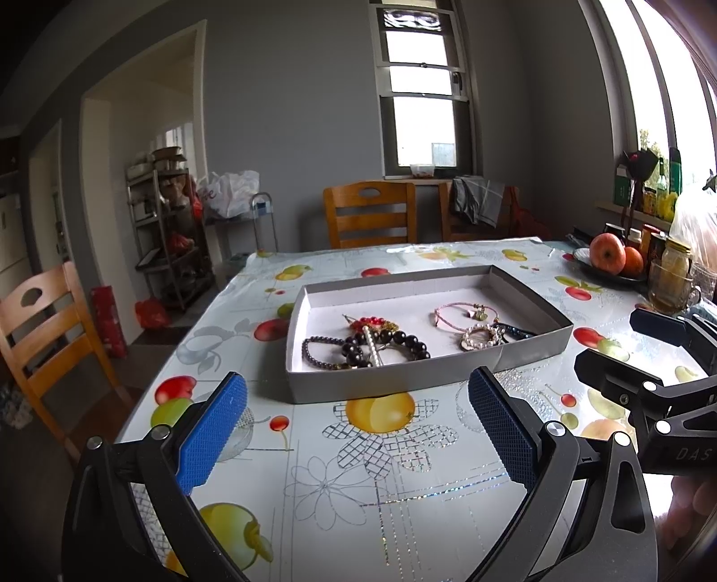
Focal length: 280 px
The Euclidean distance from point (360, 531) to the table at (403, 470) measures 5 cm.
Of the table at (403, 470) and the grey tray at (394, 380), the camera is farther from the grey tray.
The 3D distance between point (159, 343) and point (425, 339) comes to 209 cm.
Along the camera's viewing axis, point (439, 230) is 133 cm out.
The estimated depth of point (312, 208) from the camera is 132 cm.
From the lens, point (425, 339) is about 30 cm away.
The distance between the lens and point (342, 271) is 52 cm.
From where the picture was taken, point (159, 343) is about 165 cm away.
